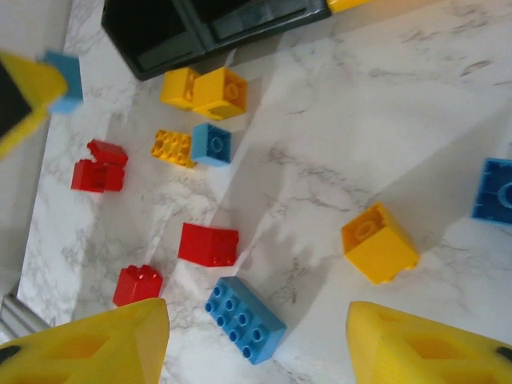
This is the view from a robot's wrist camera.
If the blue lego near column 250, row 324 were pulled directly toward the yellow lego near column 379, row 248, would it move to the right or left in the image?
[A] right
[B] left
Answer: A
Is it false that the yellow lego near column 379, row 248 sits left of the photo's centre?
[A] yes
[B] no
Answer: A
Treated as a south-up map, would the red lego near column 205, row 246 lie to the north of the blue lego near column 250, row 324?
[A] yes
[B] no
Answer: B
